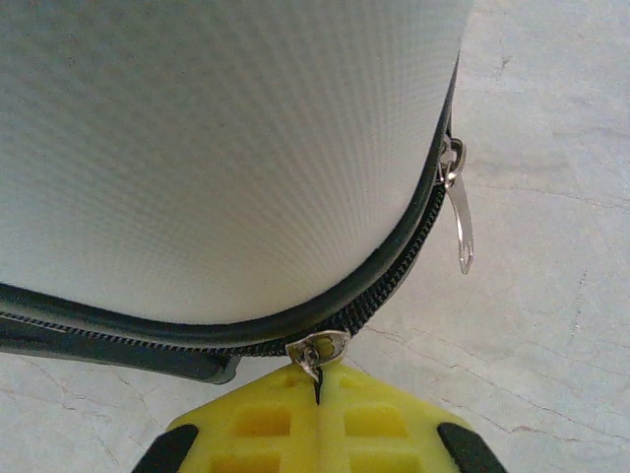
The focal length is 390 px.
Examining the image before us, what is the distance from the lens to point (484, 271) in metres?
0.200

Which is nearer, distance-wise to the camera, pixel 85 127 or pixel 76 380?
pixel 85 127

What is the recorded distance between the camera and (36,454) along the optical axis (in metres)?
0.173

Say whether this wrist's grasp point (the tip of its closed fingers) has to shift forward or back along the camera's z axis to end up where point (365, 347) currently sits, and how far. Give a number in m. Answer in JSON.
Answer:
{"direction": "forward", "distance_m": 0.094}

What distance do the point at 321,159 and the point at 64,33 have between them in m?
0.039

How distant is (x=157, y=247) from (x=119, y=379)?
0.493 feet

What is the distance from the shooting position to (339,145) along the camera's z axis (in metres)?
0.066

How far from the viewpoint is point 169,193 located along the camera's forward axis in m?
0.061

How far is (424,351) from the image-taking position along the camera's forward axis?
185mm

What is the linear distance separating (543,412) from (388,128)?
0.167 meters

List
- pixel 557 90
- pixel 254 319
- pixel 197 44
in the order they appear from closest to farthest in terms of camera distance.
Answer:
pixel 197 44, pixel 254 319, pixel 557 90

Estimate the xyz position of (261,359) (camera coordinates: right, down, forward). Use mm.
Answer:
(-24, 59, 187)

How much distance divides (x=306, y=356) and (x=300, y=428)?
27 millimetres

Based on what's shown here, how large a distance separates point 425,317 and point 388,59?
0.154 metres

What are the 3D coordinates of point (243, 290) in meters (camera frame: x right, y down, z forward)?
(-0.014, 0.011, 0.080)

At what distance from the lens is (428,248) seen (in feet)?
0.679

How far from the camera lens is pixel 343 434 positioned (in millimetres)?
62

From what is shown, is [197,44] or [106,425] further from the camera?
[106,425]

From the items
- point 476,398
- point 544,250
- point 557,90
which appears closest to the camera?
point 476,398

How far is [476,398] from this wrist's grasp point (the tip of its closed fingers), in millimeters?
117

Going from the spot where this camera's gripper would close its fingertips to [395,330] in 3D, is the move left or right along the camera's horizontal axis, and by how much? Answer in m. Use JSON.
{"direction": "right", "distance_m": 0.040}

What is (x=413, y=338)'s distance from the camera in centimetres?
18.7

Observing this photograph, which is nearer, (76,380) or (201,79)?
(201,79)

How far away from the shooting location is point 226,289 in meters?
0.079

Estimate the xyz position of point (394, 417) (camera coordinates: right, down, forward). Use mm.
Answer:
(15, 32, 70)

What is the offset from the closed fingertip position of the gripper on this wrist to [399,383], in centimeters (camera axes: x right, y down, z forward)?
(4.0, 3.3, 8.6)

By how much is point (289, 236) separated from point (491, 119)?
21.8 centimetres
